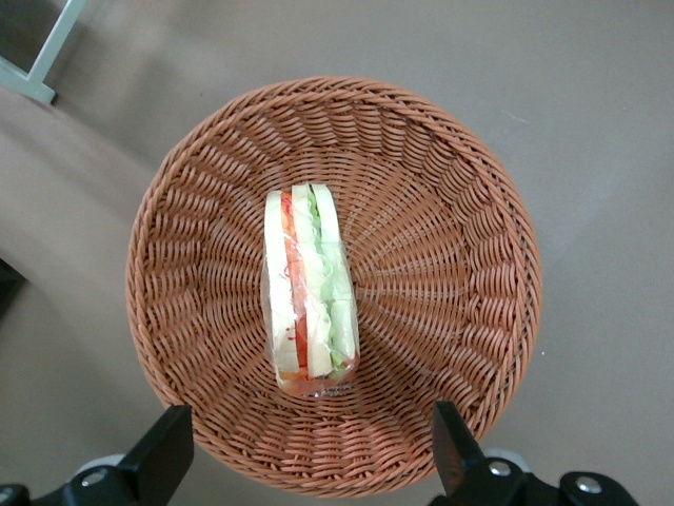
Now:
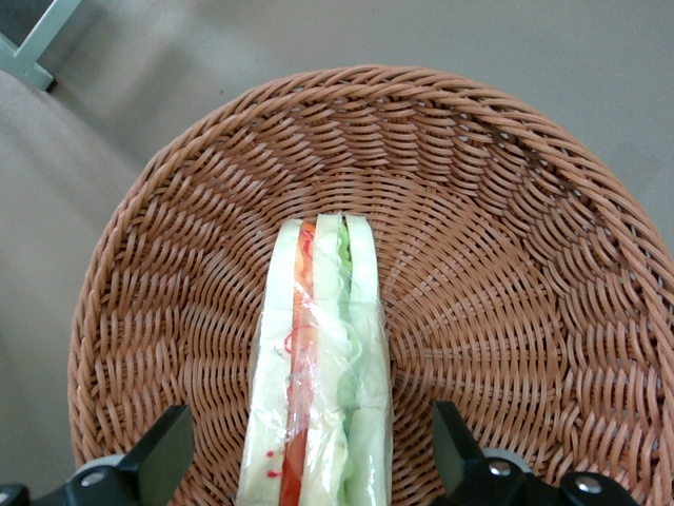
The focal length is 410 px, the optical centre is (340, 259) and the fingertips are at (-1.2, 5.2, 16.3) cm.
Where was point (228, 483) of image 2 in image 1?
[250, 381]
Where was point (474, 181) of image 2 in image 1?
[399, 151]
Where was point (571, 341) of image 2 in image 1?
[472, 253]
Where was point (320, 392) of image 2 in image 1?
[310, 295]
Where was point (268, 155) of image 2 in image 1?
[249, 145]
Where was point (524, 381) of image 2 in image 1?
[444, 284]
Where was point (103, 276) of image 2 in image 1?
[143, 247]
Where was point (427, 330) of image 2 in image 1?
[376, 258]
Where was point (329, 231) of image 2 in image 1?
[301, 197]
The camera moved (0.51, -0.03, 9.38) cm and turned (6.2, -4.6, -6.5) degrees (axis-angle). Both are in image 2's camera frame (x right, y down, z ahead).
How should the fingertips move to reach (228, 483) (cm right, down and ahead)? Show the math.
In image 1: (250, 381)
Lens distortion: small
Without the rotation = (250, 381) rotated by (-6.2, 4.6, 6.5) degrees = (265, 419)
Parallax in y = 419 - 483 = -64 px
Pixels from centre = 419 - 259 = 160 px
Depth = (focal length * move down - pixels from centre * move ahead) / parallax = (410 * (-0.03) - 160 * 9.38) / (-64) = (-12.3 - 1500.8) / (-64) = -1513.1 / (-64) = 23.6 cm
Right of the camera = (x - centre x) * depth / focal length = (228 - 340) * 23.6 / 410 = -6.4 cm
Down from the camera = (y - centre y) * depth / focal length = (483 - 259) * 23.6 / 410 = 12.9 cm
Offset = (right, down, depth) - fingertips = (-6.4, 12.9, 23.6) - (-1.2, 5.2, 16.3) = (-5.2, 7.7, 7.3) cm
Would closing now pinch that exact spot? no
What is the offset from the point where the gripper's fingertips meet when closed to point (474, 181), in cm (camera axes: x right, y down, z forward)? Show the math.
In image 1: (399, 151)
Lens distortion: small
Without the rotation = (399, 151) rotated by (-6.2, 4.6, 6.5) degrees = (441, 205)
Parallax in x = 441 - 474 = -33 px
Pixels from centre = 441 - 340 = 101 px
Depth = (focal length * move right - pixels from centre * move ahead) / parallax = (410 * 0.51 - 101 * 9.38) / (-33) = (209.1 - 947.38) / (-33) = -738.28 / (-33) = 22.4 cm
Right of the camera = (x - centre x) * depth / focal length = (474 - 340) * 22.4 / 410 = 7.3 cm
Down from the camera = (y - centre y) * depth / focal length = (181 - 259) * 22.4 / 410 = -4.3 cm
Offset = (right, down, depth) - fingertips = (7.3, -4.3, 22.4) - (-1.2, 5.2, 16.3) = (8.5, -9.5, 6.1) cm
Would closing now pinch that exact spot? no
